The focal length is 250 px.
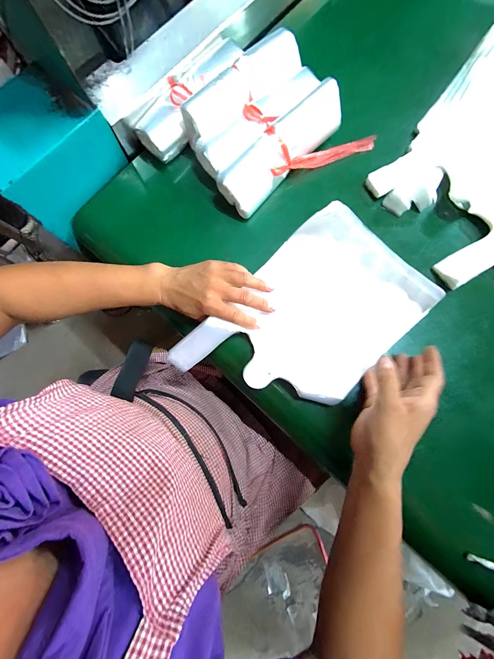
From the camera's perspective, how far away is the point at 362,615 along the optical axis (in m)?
0.224

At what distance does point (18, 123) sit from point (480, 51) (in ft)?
2.182

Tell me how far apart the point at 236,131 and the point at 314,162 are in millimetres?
125

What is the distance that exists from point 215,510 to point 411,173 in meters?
0.507

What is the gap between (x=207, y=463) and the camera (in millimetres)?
333

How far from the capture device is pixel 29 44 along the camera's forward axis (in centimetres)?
31.6

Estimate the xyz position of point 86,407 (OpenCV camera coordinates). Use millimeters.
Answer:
(-149, 72, 232)

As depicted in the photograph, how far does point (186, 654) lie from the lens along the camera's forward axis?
15.9 centimetres

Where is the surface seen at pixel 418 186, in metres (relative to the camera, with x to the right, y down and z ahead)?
(0.250, -0.208, 0.364)

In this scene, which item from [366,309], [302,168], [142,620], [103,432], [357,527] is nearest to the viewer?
[142,620]

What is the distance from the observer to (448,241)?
0.360 meters

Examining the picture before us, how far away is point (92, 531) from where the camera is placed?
171mm

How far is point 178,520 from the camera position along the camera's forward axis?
209 millimetres

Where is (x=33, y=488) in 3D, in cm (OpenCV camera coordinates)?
(-14.4, 10.7, 16.8)

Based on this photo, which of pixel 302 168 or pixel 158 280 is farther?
pixel 302 168

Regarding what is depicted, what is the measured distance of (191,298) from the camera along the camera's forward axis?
12.23 inches

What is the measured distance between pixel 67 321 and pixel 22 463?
1.059 metres

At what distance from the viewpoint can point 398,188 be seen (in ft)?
1.198

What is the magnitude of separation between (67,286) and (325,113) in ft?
1.366

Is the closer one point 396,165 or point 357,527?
point 357,527

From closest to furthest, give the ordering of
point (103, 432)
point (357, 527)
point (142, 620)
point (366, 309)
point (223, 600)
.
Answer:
point (142, 620), point (103, 432), point (357, 527), point (366, 309), point (223, 600)

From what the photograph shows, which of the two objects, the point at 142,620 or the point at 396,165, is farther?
the point at 396,165

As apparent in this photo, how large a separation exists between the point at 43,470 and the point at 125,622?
0.109 m
